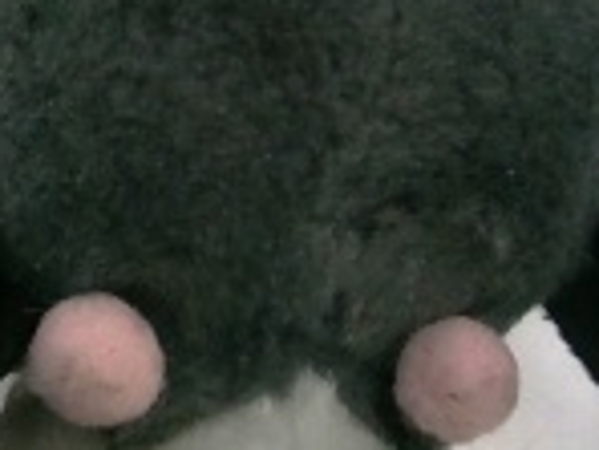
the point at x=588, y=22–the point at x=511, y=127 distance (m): 0.01
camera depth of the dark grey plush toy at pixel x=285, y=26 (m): 0.06
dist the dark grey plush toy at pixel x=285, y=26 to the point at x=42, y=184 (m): 0.02
